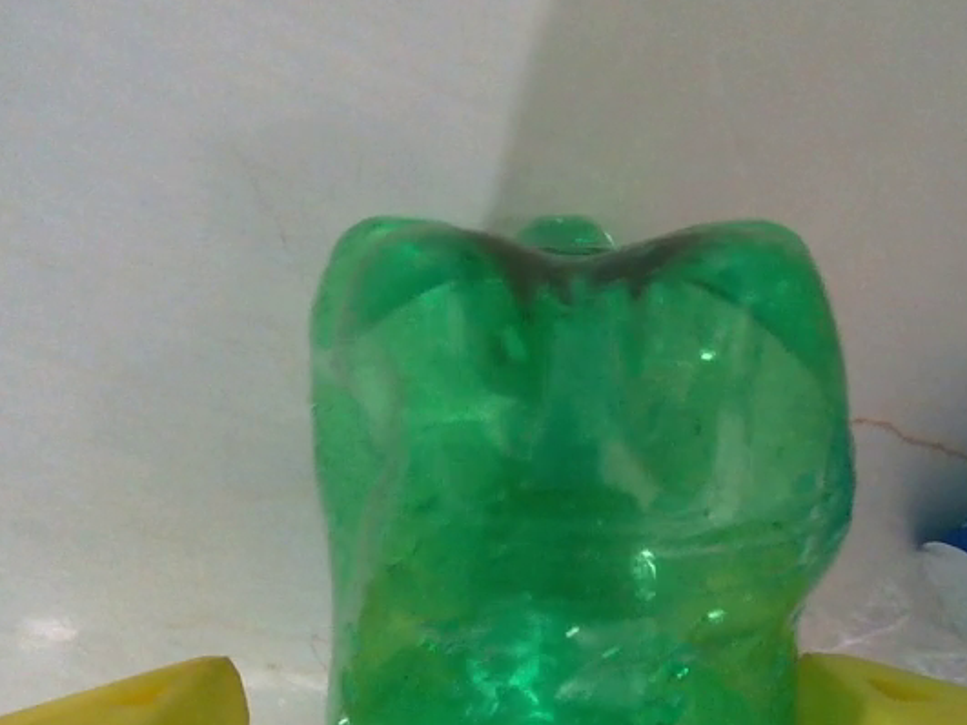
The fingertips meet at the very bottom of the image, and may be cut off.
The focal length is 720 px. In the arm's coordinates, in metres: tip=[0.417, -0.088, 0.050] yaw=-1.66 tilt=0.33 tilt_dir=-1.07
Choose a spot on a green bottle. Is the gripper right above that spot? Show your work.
Green bottle: pixel (567, 556)
Where the gripper would land: (515, 693)
Gap right in the image ≈ 0.000 m
Gap up in the image ≈ 0.028 m
Image right, in the arm's axes = (cos(yaw), sin(yaw)) = (cos(-1.66), sin(-1.66)) = (-0.089, -0.996)
Image up, in the arm's axes = (-sin(yaw), cos(yaw)) = (0.996, -0.089)
Move = gap right × image right + gap up × image up = 0.000 × (-0.089, -0.996) + 0.028 × (0.996, -0.089) = (0.028, -0.002) m
Goal = tip + move = (0.417, -0.088) + (0.028, -0.002) = (0.445, -0.090) m
Distance to move = √(0.028² + (-0.002)²) = 0.028 m
Lined up (within 0.02 m)? 0.028 ≥ 0.02, so no
